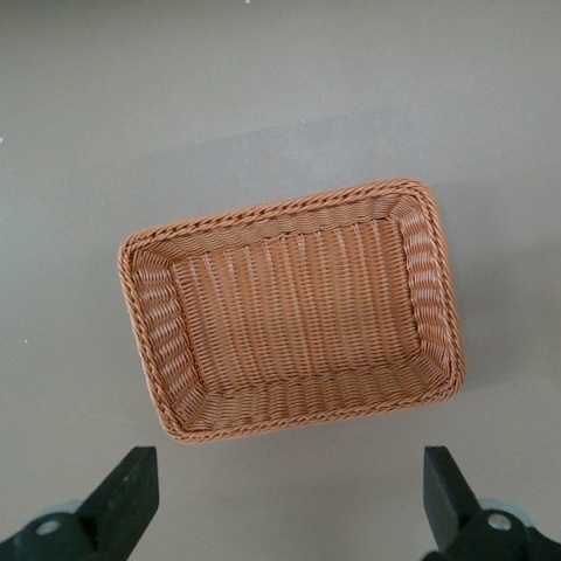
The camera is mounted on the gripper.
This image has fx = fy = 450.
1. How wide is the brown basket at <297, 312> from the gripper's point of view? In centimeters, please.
About 33.9 centimeters.
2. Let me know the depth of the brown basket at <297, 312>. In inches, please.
Looks like 21.3 inches.
